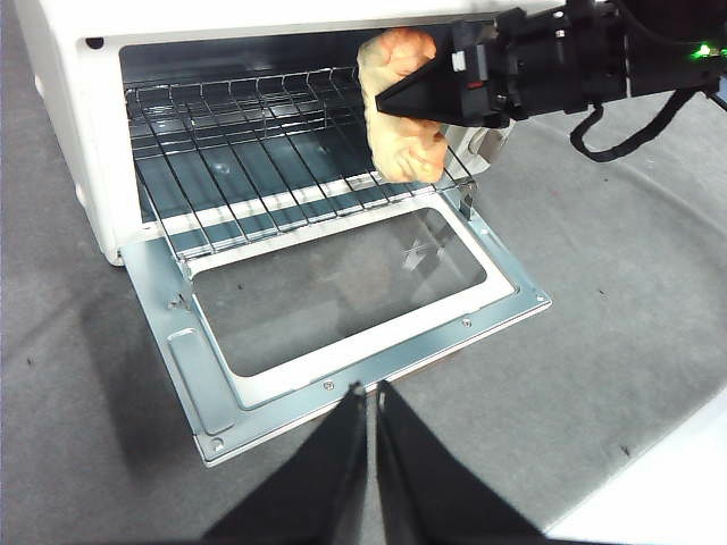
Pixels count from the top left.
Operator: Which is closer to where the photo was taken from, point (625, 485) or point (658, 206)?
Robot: point (625, 485)
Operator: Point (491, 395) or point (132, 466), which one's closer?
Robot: point (132, 466)
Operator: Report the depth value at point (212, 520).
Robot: roughly 30.8 cm
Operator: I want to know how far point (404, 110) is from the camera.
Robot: roughly 34.5 cm
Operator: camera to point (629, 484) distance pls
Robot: roughly 39.5 cm
